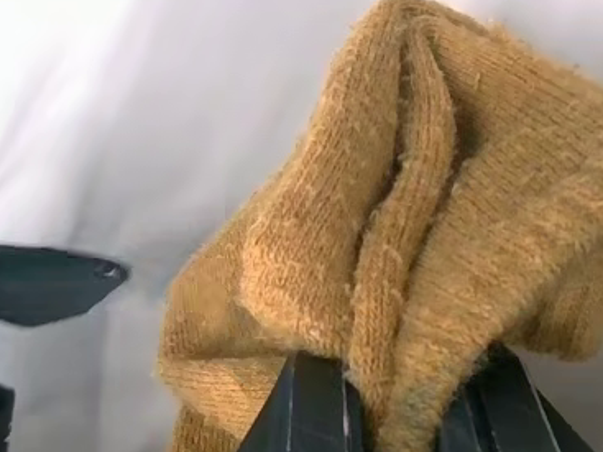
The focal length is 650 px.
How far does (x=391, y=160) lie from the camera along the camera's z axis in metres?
0.085

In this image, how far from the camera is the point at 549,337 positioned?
0.081 m

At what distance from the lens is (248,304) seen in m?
0.081

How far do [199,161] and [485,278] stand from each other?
0.173 meters

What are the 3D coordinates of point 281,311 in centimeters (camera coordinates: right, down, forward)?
(-0.2, 1.0, 7.6)

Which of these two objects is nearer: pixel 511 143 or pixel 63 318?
pixel 511 143

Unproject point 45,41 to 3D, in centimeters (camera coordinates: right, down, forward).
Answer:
(-14.4, -10.3, 37.8)

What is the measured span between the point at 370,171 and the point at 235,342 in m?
0.037

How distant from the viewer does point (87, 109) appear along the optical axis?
1.016 ft

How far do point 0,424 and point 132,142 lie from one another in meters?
0.124

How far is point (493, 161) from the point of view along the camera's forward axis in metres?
0.078

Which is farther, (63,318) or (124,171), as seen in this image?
(124,171)

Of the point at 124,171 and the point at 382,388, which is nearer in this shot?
the point at 382,388

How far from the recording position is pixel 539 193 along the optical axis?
72 mm

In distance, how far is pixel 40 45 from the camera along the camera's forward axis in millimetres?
381

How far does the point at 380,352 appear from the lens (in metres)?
0.069
